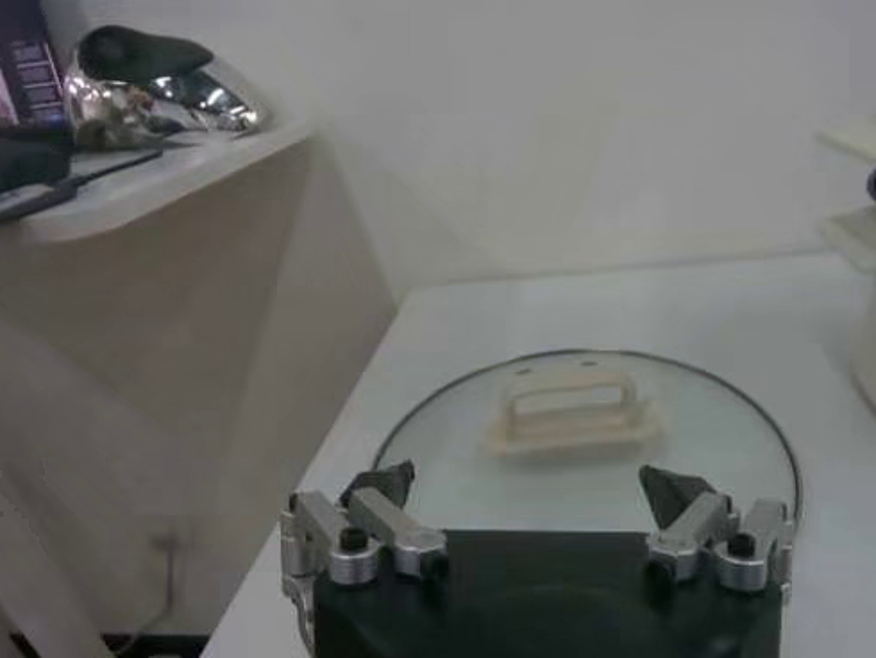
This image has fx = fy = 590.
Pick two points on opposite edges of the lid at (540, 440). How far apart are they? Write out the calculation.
Actual size ≈ 28.0 cm
Edge pixels: (387, 440), (785, 440)
Apparent size = 785 − 387 = 398 px
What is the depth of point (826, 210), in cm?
61.6
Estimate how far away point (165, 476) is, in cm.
90.3
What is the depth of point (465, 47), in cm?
57.5
